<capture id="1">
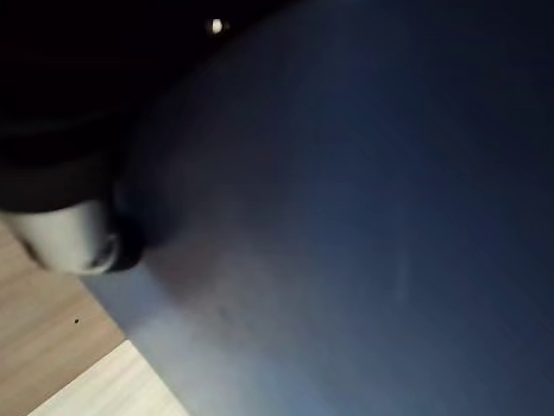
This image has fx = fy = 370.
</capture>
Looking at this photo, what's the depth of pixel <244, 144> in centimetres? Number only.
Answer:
6.8
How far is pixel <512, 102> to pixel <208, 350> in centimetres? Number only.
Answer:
9.4
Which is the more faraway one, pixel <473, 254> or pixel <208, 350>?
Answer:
pixel <208, 350>
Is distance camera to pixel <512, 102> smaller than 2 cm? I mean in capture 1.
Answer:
no
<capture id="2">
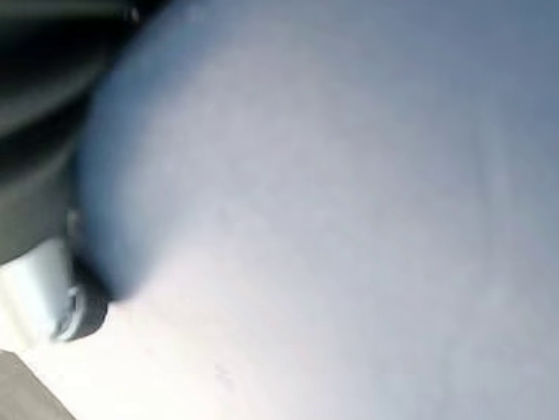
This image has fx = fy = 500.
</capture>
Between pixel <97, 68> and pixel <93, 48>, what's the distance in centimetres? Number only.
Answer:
0.5
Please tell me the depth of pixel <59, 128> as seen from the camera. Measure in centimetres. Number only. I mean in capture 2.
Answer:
10.7
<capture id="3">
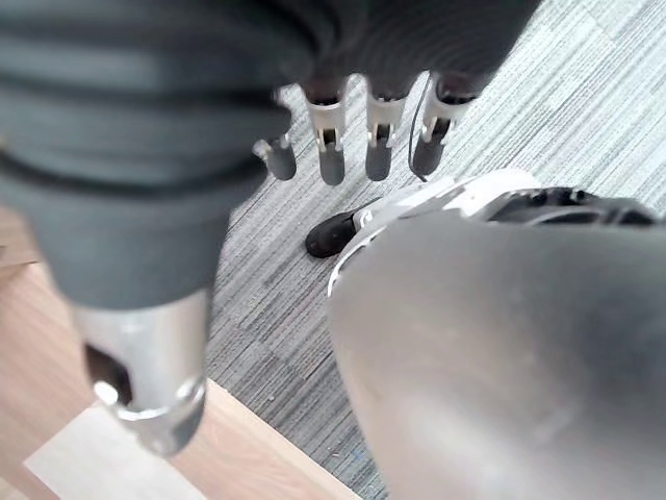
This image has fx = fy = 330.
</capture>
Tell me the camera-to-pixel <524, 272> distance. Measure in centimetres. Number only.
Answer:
9.0
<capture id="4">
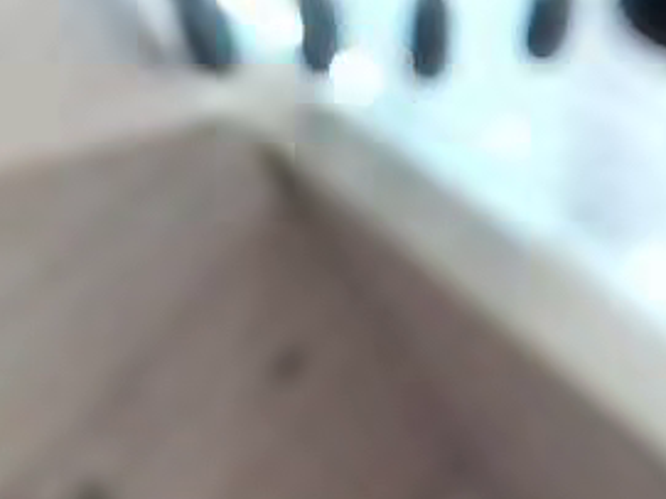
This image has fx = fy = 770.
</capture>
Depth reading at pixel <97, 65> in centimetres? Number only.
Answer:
16.0
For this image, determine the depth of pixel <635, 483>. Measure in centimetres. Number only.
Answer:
16.2
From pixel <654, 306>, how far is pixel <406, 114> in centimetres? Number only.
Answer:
12.7
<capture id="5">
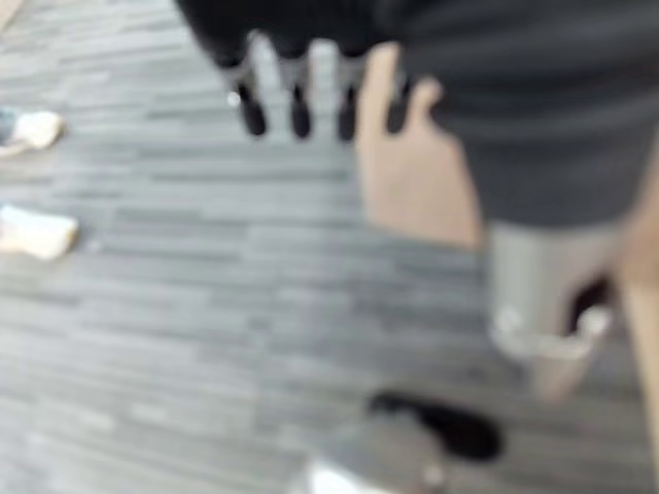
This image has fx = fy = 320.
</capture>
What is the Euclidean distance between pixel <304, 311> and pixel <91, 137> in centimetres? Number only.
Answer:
82.0
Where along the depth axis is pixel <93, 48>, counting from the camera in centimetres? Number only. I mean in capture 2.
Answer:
10.3
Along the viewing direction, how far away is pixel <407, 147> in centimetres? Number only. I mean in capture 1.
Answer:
5.3
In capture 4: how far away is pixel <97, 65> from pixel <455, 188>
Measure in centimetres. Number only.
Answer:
7.6
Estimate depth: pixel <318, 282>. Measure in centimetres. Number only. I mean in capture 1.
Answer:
7.1
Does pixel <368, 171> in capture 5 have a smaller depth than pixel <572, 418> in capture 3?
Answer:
no
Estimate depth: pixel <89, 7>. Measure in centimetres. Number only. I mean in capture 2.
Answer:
9.3
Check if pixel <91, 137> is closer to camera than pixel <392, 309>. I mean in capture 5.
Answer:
no
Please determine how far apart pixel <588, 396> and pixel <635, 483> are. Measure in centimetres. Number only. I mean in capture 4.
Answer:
3.2
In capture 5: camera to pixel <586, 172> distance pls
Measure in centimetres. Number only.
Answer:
10.5
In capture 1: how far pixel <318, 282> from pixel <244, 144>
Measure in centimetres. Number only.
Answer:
2.9
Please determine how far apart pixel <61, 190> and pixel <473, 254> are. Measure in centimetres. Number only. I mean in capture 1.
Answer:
7.8
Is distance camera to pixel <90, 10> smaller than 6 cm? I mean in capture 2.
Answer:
no
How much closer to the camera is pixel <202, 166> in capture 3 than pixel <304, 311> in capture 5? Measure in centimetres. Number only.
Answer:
54.4
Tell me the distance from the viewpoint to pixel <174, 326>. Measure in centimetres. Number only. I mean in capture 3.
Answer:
6.4
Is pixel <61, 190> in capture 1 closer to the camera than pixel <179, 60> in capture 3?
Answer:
no
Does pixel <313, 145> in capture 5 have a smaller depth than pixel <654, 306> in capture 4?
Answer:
no
